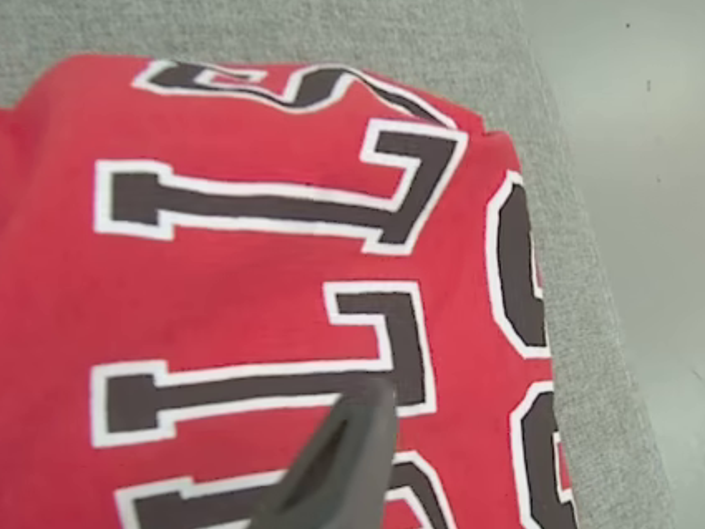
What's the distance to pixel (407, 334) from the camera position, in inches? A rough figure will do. Around 6 in.
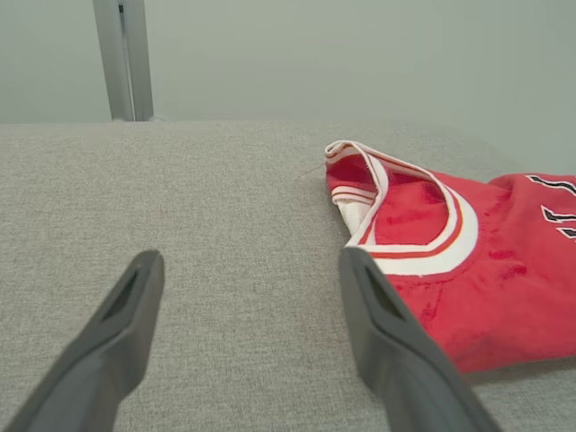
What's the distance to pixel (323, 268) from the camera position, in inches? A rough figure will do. Around 11 in.
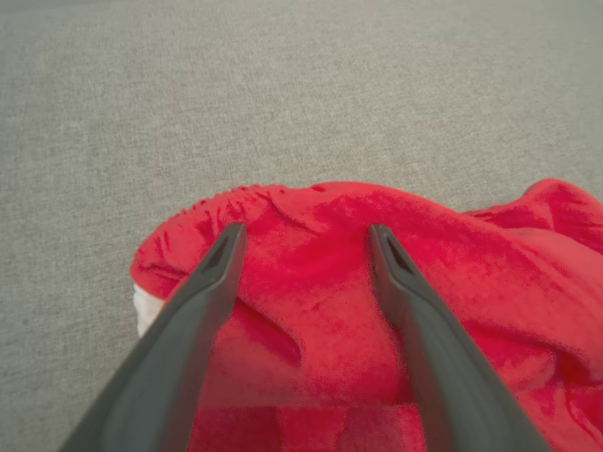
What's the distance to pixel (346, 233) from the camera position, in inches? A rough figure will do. Around 4 in.
